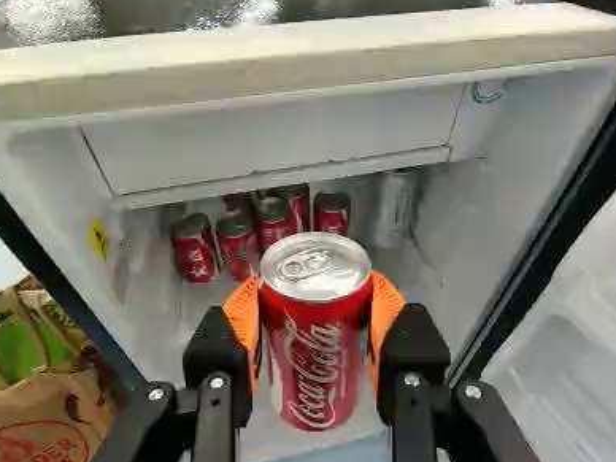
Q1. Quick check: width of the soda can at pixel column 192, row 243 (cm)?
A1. 5.3 cm.

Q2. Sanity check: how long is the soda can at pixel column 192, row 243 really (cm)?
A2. 10.3 cm.

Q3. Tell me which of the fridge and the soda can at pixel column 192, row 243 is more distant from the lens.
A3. The soda can.

